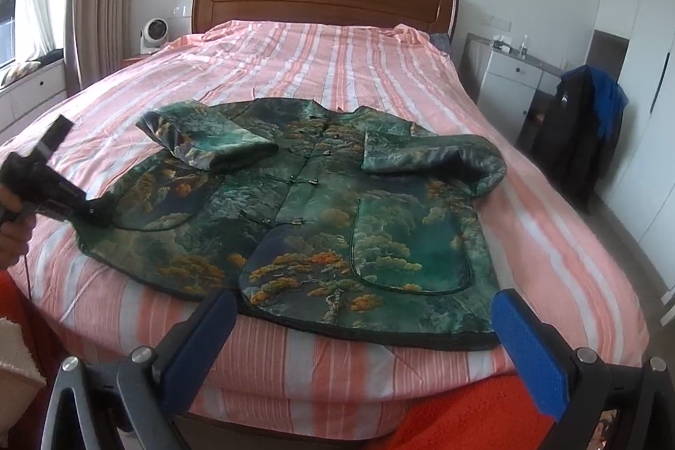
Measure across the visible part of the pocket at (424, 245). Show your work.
Actual size: about 12.6 cm
Edge pixels: (351, 235), (464, 251)
Size in the image = sqrt((464 - 351)^2 + (251 - 235)^2) = 114 px
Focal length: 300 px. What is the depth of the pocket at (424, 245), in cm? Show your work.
Depth = focal length * actual size / size in the image = 300 * 12.6 / 114 = 33.2 cm
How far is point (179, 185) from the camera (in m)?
0.346
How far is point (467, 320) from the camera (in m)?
0.240
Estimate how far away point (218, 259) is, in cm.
26.8
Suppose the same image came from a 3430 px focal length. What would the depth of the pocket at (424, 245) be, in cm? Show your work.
Depth = focal length * actual size / size in the image = 3430 * 12.6 / 114 = 379.1 cm
